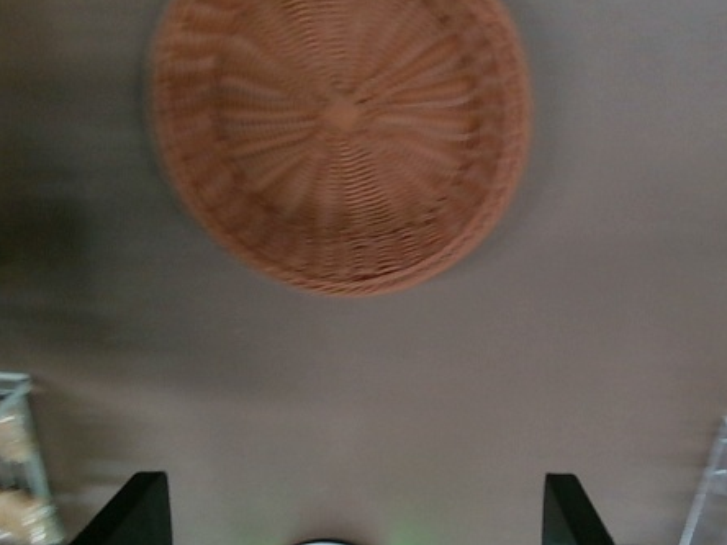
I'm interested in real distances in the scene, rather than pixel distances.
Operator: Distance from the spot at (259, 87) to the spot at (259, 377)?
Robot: My estimate is 0.293 m.
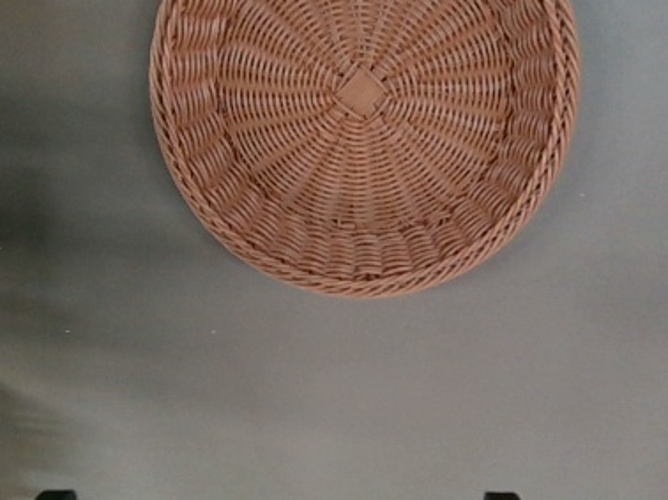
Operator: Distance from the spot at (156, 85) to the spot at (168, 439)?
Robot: My estimate is 0.337 m.
